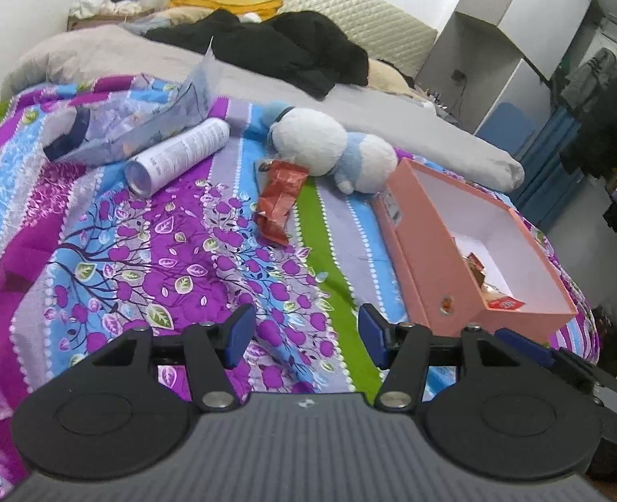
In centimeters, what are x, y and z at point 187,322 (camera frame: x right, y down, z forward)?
(-11.8, 7.1, 27.2)

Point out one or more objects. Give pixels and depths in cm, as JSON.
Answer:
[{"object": "plush toy", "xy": [328, 148], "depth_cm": 48.6}, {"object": "patterned bedspread", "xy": [155, 245], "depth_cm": 31.4}]

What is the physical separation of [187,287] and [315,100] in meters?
0.62

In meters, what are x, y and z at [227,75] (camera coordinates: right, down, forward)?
(-0.188, -0.405, 0.599)

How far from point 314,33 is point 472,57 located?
5.980 feet

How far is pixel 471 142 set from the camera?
104.9 cm

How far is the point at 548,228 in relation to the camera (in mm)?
2056

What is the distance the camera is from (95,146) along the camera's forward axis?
0.31 metres

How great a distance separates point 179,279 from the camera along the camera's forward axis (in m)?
0.30

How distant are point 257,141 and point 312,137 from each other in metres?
0.13

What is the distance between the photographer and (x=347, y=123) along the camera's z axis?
2.162 feet

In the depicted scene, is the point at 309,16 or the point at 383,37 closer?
the point at 309,16

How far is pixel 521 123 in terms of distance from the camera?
1496mm

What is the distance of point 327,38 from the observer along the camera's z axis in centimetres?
80.6

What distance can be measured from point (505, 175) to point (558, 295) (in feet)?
2.65

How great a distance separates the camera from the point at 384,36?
5.273 ft

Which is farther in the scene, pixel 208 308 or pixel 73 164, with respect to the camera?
pixel 73 164

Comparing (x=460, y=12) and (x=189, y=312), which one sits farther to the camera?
(x=460, y=12)
